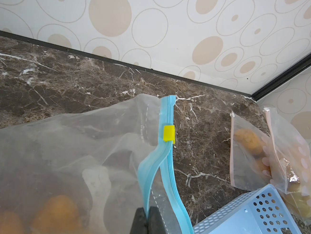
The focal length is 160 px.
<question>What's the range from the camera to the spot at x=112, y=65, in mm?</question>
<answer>459 mm.</answer>
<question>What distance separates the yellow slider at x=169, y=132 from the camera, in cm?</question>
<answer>12.3 cm.</answer>
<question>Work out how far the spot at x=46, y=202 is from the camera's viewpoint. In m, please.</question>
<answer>0.233 m.</answer>
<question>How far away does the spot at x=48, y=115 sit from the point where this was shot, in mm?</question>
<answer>307 mm.</answer>
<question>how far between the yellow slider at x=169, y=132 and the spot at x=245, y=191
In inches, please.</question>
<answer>17.6 in.</answer>
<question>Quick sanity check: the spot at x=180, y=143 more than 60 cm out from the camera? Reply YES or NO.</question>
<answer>NO.</answer>
